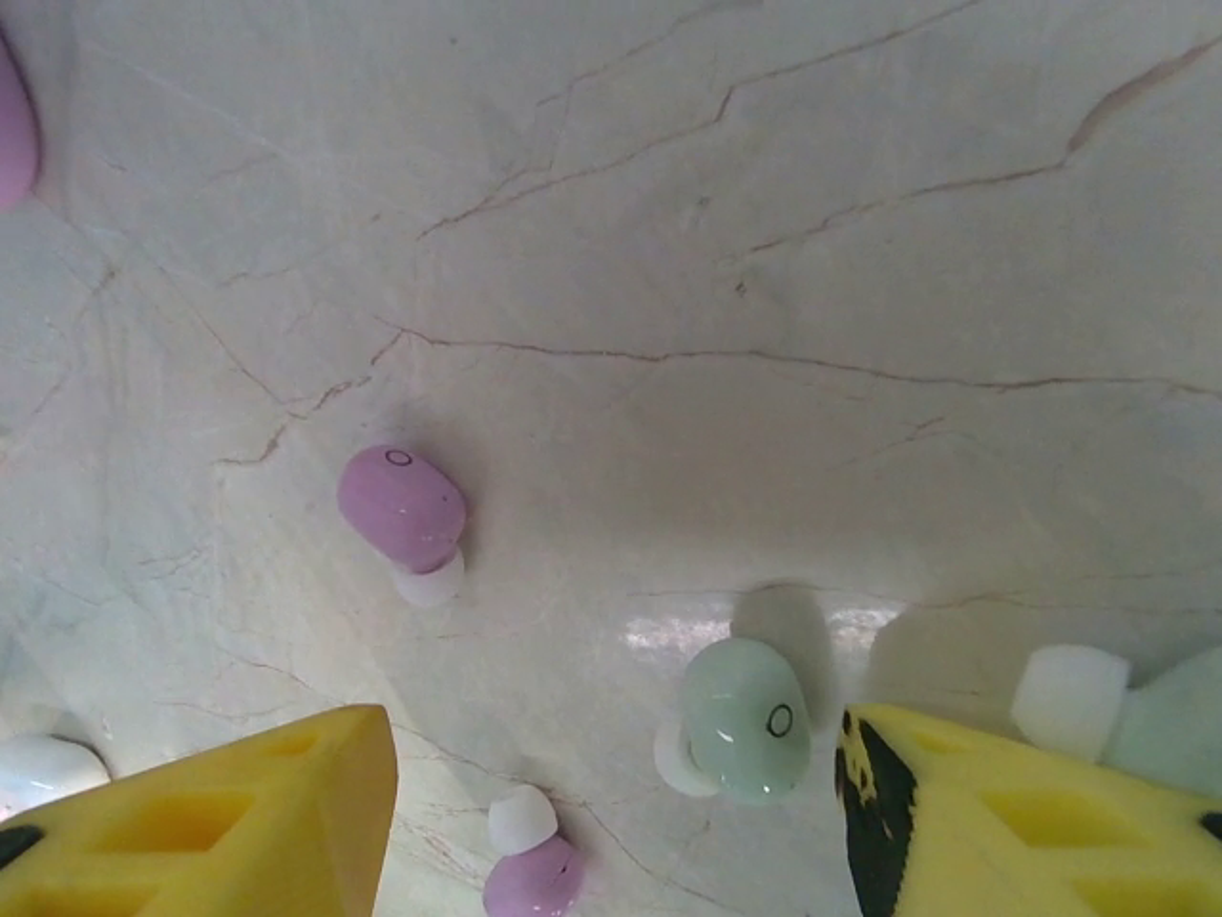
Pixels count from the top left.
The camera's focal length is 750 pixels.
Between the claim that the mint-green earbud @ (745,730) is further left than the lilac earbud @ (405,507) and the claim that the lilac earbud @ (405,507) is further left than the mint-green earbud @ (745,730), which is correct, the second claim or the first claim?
the second claim

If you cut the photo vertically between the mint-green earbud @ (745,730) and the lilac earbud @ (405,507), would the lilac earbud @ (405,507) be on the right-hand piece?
no

